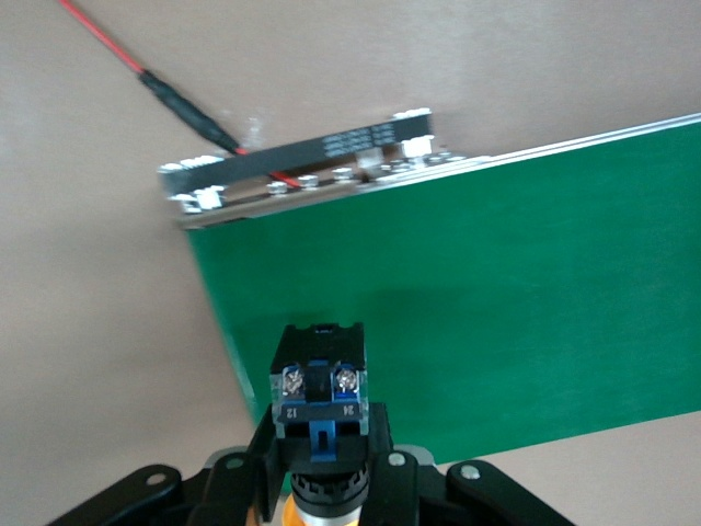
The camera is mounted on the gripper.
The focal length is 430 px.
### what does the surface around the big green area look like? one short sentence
it's a plain, beige-grey surface.

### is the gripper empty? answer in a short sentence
no, it's holding a part with screw terminals on it.

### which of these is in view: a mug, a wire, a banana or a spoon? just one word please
wire

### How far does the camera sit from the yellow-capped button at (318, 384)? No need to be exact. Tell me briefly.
Maybe 12 cm.

